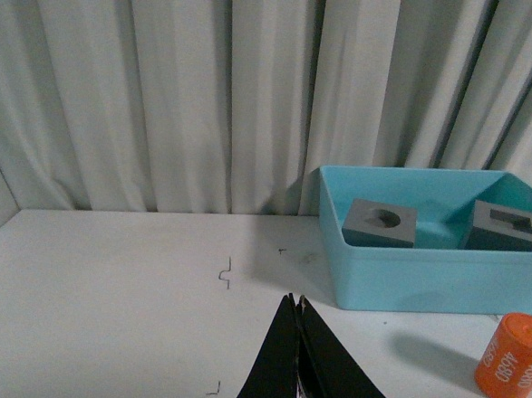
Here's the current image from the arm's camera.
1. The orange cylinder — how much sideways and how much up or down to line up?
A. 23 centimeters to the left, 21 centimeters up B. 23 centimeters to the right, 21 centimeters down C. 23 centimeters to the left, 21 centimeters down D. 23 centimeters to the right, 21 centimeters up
B
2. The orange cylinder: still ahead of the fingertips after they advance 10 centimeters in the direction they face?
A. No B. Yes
B
